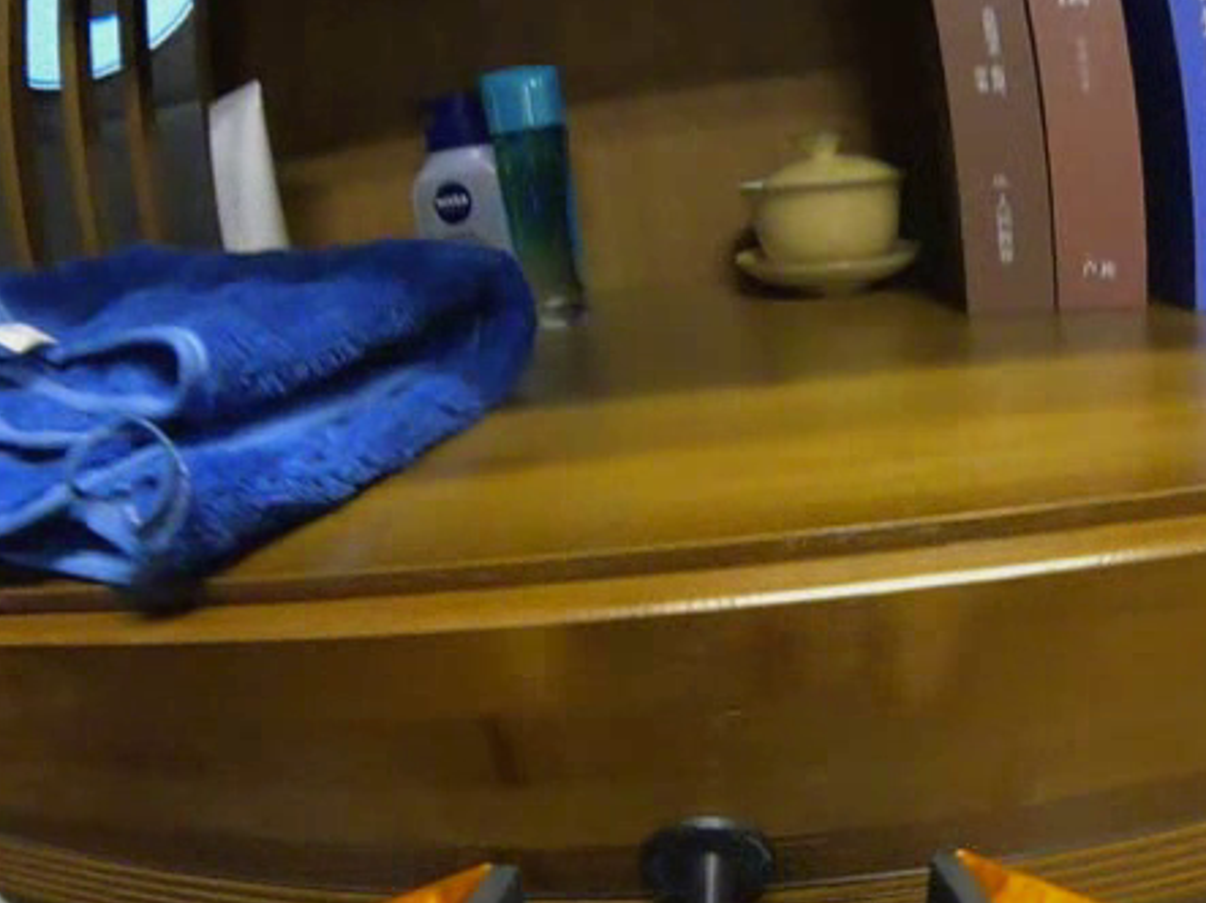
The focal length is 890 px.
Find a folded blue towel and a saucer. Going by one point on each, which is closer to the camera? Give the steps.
Folded blue towel: at (194, 406), depth ≈ 17.6 cm
Saucer: at (826, 273), depth ≈ 37.7 cm
Compare the depths: 17.6 < 37.7
Answer: folded blue towel
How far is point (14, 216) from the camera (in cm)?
25.3
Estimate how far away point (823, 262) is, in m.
0.378
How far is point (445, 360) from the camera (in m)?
0.252
